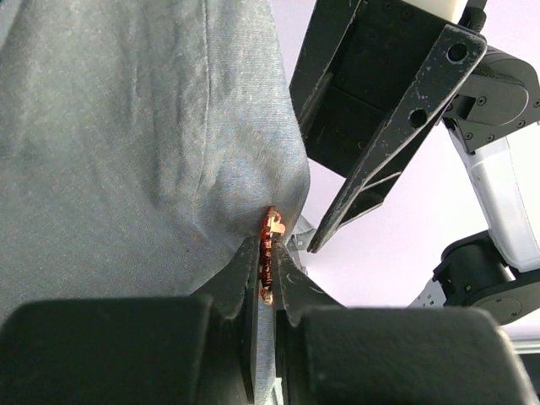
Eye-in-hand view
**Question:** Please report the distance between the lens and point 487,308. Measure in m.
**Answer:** 0.371

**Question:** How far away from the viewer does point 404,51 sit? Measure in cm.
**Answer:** 16.8

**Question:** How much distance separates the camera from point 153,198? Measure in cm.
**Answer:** 16.0

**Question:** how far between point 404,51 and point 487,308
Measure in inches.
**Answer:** 13.1

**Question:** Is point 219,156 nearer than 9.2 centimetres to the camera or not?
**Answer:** no

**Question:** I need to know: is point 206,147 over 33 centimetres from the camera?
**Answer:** no

